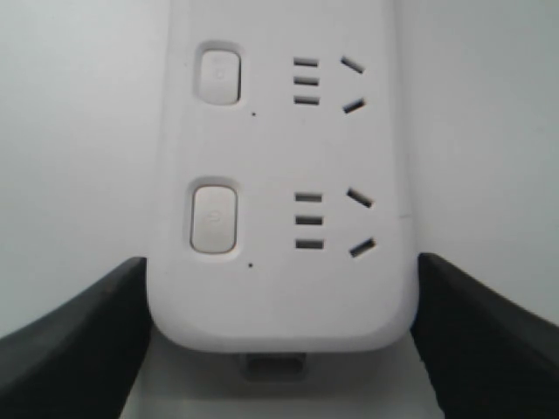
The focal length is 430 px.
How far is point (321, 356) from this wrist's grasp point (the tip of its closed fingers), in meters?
0.03

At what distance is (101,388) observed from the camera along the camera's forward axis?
0.301 ft

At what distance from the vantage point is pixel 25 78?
143mm

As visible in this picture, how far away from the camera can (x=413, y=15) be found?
172 millimetres

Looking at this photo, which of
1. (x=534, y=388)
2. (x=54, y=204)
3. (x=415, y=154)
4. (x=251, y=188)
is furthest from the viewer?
(x=415, y=154)

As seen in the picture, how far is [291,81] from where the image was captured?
0.402 feet

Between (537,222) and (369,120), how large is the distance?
7.9 cm

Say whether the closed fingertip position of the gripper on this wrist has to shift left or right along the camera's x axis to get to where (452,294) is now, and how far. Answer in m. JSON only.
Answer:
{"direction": "right", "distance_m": 0.037}

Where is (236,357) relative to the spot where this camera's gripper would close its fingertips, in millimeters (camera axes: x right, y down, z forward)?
(-14, 17, 6)

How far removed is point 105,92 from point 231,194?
0.07m

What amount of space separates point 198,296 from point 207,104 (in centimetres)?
5.1

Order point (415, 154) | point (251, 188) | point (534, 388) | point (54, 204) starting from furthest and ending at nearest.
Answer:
point (415, 154) > point (54, 204) > point (251, 188) > point (534, 388)

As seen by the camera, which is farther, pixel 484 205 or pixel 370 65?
pixel 484 205

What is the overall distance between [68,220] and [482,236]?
136mm

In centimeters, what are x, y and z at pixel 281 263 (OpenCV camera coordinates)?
(0.1, 1.8, 10.7)

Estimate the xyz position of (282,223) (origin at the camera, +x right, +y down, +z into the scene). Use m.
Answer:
(0.001, 0.009, 0.110)

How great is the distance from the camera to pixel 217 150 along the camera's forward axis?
0.11 metres

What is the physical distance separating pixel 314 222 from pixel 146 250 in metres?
0.06

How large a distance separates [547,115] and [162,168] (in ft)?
0.48

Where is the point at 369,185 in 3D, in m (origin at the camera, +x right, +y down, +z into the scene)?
(0.025, -0.001, 0.116)

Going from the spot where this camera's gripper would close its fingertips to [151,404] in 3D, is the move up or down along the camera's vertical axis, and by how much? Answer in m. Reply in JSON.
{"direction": "down", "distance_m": 0.028}

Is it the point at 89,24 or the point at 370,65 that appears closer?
the point at 370,65

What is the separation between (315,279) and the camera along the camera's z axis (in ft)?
0.35

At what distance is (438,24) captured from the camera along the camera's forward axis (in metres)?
0.17

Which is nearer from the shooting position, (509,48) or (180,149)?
(180,149)

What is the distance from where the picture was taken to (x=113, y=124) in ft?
0.47

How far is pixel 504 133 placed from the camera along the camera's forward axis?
6.40 inches
